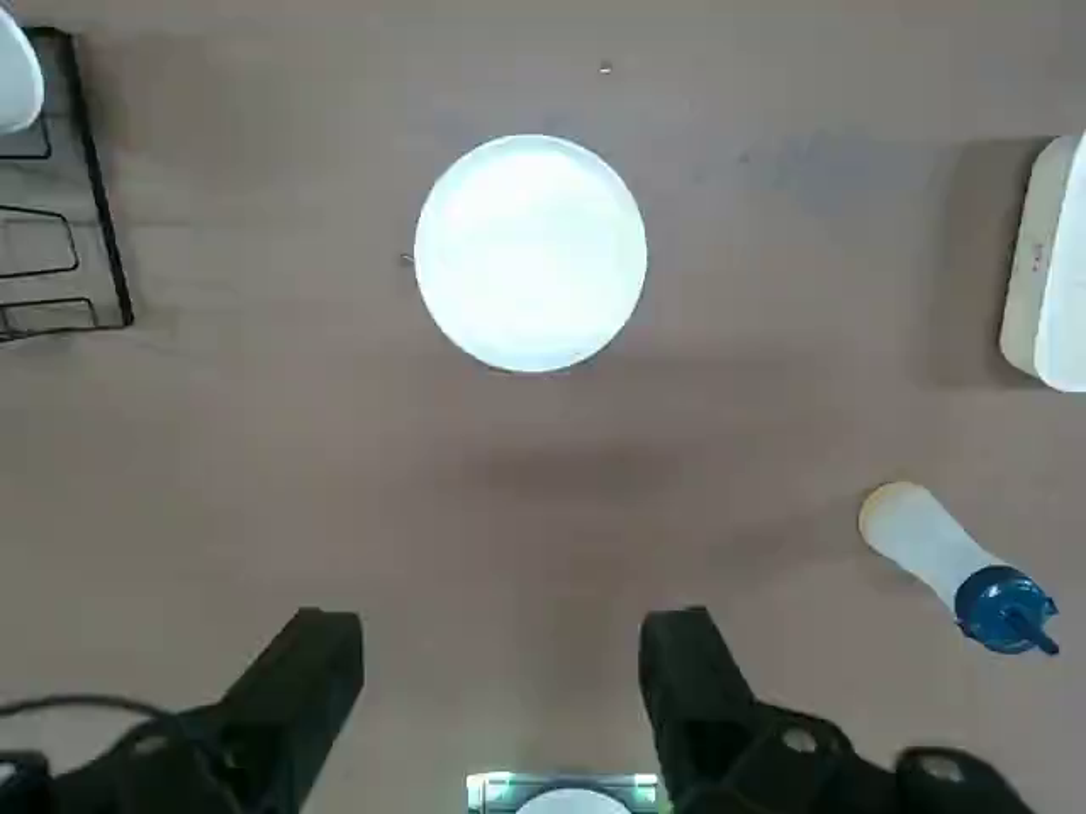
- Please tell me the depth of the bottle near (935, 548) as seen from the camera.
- 49.4 cm
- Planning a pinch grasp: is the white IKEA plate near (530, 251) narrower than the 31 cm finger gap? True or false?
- true
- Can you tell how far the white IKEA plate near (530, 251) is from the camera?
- 53.4 cm
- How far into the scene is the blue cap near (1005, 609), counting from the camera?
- 43.8 cm
